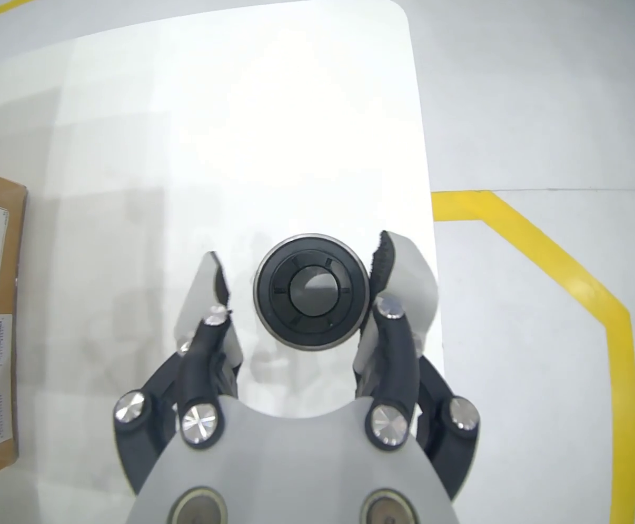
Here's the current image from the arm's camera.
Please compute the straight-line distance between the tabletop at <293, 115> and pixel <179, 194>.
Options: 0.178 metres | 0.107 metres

0.107 metres

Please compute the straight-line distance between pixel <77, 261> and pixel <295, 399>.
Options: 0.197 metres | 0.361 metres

0.197 metres

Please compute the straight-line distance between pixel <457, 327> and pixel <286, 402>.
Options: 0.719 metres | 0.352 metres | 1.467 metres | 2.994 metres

0.719 metres

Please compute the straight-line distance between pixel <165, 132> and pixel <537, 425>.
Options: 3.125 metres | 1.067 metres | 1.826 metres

1.067 metres

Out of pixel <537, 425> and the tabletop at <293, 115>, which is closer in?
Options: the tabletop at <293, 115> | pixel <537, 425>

the tabletop at <293, 115>

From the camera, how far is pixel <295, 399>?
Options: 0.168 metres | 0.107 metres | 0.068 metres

0.168 metres

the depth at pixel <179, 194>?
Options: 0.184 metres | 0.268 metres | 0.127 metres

0.184 metres

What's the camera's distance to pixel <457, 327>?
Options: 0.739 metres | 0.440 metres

0.739 metres

